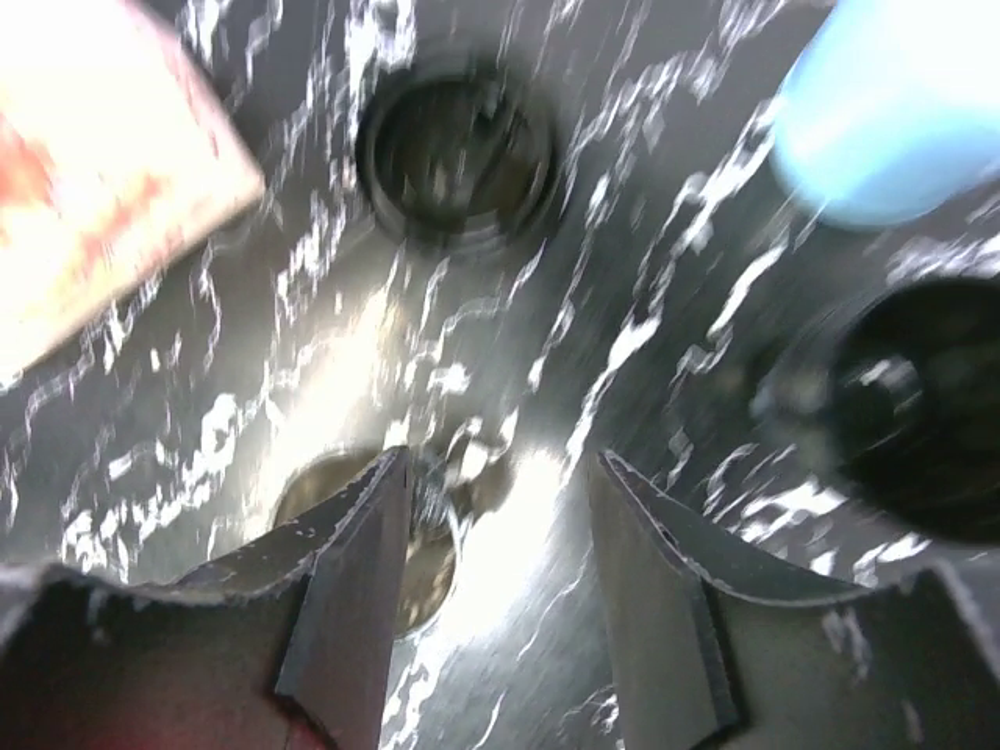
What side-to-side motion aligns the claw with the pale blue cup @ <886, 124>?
right: 0.148m
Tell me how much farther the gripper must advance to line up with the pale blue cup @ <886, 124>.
0.143m
